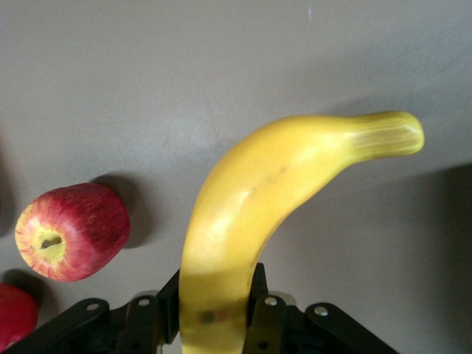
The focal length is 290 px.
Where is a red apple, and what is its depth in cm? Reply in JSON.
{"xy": [69, 230], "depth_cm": 19.3}
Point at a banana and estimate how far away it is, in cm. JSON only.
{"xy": [250, 206], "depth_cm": 11.1}
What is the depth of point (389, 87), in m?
0.19
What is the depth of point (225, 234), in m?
0.11
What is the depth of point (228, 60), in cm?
20.9
